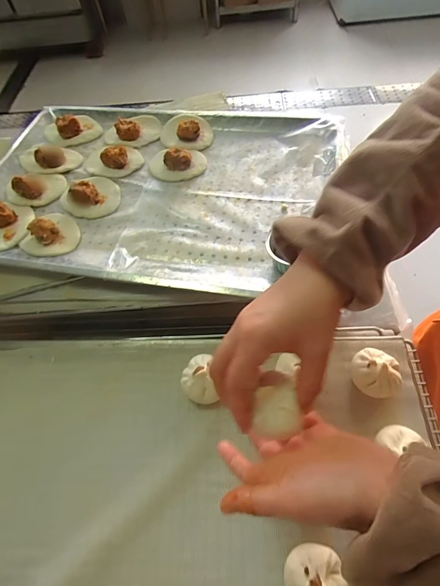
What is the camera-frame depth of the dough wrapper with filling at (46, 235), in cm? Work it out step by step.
Edges: (19, 243), (79, 242)
Actual size across the line of sight ≈ 8.9 cm
Size in pixels = √((79 - 19)² + (243 - 242)²) = 60 px
Focal length ≈ 330 px
Depth = focal length × actual size / size in pixels = 330 × 8.9 / 60 = 49.0 cm
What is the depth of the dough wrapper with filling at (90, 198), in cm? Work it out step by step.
Edges: (60, 198), (121, 198)
Actual size across the line of sight ≈ 9.7 cm
Size in pixels = 121 - 60 = 61 px
Depth = focal length × actual size / size in pixels = 330 × 9.7 / 61 = 52.5 cm
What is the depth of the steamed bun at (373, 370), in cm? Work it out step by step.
Edges: (350, 373), (401, 373)
Actual size across the line of sight ≈ 6.0 cm
Size in pixels = 401 - 350 = 51 px
Depth = focal length × actual size / size in pixels = 330 × 6.0 / 51 = 38.8 cm
